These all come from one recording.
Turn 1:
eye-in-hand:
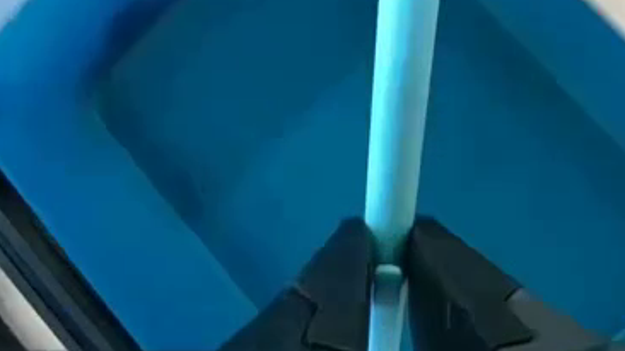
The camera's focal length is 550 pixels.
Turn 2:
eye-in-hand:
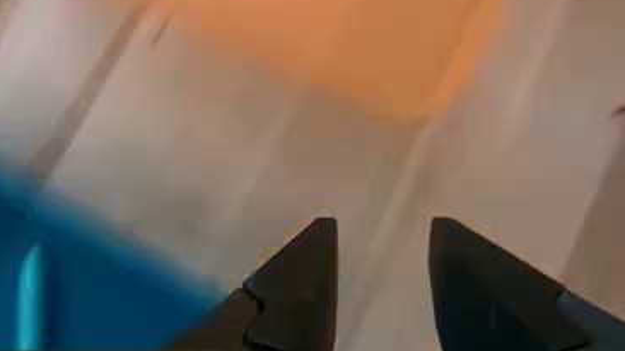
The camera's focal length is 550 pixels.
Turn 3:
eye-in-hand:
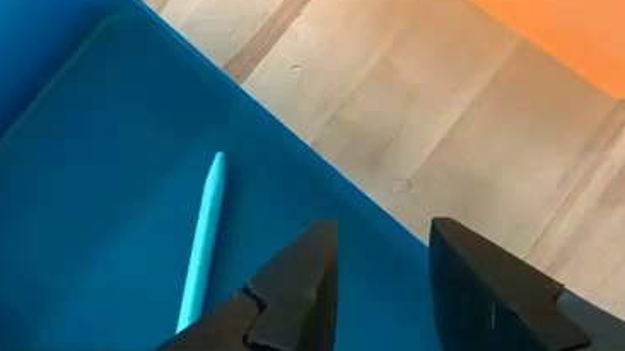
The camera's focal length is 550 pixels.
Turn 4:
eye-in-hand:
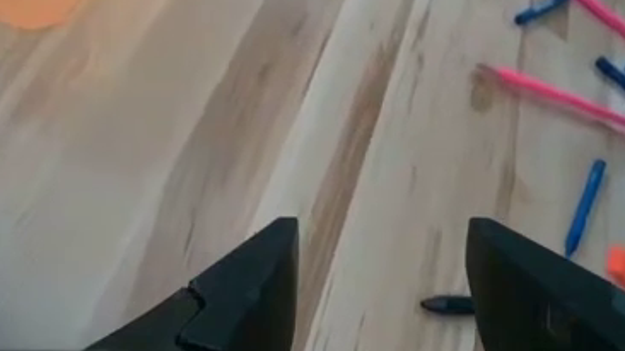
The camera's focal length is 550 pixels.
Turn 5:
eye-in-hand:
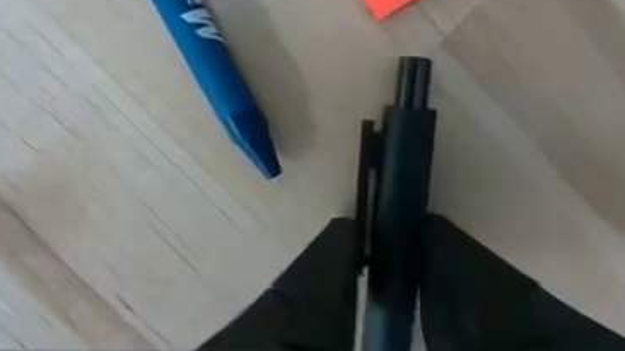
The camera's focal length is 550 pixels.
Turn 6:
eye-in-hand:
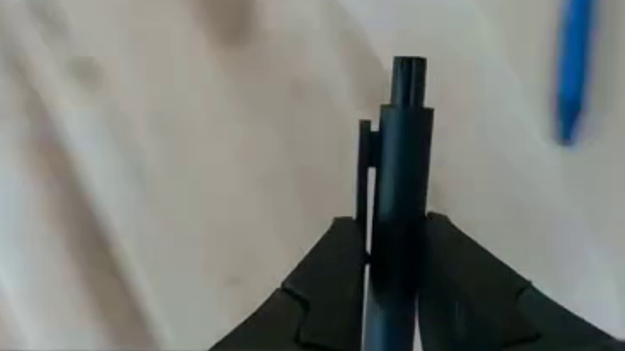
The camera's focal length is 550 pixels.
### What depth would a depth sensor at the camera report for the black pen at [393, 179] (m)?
0.099 m

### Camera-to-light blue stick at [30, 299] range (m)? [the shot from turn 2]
0.248 m

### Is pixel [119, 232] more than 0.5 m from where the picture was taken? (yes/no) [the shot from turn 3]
no

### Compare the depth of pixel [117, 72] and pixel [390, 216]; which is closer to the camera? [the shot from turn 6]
pixel [390, 216]

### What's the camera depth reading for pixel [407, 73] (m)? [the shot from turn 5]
0.098 m

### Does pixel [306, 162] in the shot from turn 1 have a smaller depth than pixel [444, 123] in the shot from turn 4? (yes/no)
yes

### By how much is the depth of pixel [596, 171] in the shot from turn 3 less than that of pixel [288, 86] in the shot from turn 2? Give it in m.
0.036 m

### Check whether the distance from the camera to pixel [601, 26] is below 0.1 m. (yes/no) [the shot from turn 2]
no

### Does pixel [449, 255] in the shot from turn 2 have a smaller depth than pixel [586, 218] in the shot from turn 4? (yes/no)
yes

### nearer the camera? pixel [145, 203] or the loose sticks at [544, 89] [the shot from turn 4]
pixel [145, 203]

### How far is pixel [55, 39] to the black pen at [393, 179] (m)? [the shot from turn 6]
0.134 m

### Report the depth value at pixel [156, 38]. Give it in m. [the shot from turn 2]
0.268 m

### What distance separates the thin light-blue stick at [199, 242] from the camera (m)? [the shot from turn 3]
0.247 m

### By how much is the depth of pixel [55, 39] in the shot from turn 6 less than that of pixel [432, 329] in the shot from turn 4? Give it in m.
0.101 m

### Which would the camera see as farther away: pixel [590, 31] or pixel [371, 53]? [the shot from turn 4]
pixel [590, 31]

